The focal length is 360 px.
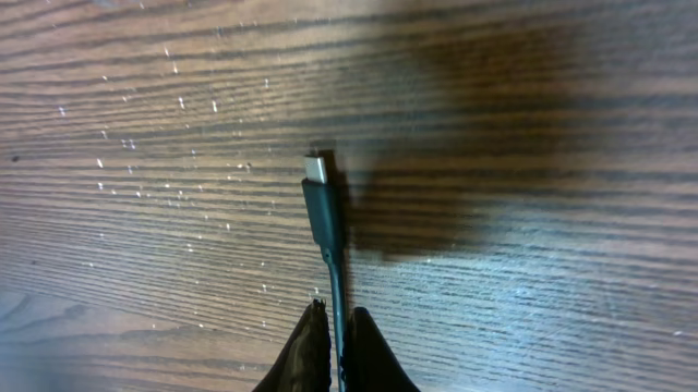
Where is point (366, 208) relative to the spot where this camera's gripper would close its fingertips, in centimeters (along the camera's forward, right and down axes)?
(0.9, 0.6, -3.1)

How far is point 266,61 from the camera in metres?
0.096

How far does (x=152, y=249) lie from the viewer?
0.145 m

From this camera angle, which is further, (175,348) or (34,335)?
(34,335)

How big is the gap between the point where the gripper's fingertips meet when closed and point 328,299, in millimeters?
29

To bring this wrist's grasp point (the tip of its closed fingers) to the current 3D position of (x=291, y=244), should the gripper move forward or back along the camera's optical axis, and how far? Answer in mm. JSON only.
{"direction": "forward", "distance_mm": 24}

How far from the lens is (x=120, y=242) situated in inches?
5.93

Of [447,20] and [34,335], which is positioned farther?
[34,335]

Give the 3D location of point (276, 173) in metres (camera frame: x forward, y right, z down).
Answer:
(0.110, -0.021, -0.007)

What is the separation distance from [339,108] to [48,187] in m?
0.142

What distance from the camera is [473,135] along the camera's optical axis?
3.39 inches

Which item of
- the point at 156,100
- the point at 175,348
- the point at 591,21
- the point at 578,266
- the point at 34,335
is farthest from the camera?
the point at 34,335

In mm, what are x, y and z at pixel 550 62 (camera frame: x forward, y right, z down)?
(75, 44, -28)

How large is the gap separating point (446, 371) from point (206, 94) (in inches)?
4.68

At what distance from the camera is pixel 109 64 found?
0.115 m

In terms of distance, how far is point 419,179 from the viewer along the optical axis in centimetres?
9.5

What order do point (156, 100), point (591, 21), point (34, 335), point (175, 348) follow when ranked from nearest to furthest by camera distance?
point (591, 21) → point (156, 100) → point (175, 348) → point (34, 335)

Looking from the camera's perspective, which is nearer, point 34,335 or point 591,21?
point 591,21

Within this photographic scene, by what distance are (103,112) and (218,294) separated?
0.080 metres

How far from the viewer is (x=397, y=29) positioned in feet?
0.270

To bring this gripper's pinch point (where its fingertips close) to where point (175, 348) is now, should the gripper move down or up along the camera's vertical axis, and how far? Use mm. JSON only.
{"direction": "down", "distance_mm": 40}

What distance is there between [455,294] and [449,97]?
0.190ft

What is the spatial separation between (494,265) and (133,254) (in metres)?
0.143

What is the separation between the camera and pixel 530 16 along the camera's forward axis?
73mm

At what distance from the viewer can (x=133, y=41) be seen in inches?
4.24

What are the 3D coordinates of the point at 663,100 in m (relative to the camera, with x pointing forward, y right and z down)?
(0.071, 0.065, -0.019)

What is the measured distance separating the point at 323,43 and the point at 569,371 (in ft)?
0.382
